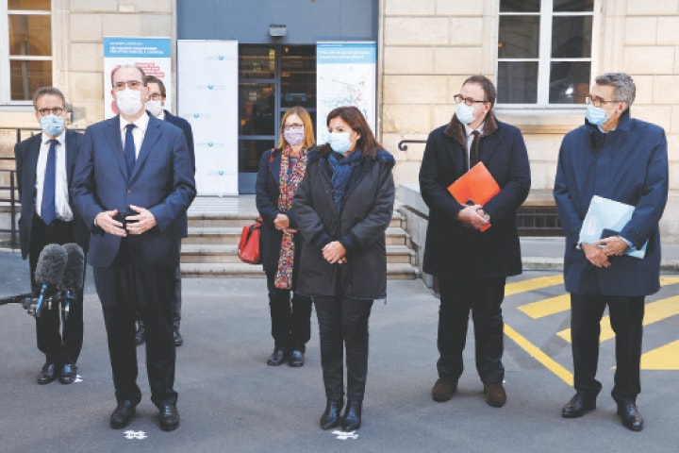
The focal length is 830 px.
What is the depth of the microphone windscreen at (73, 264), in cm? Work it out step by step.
Opposite edges: (73, 243), (74, 289)
Real span ≈ 28.5 cm
Span in pixels = √((74 - 73)² + (289 - 243)²) = 46 px
Depth = focal length · real span / span in pixels = 830 · 28.5 / 46 = 514.2 cm
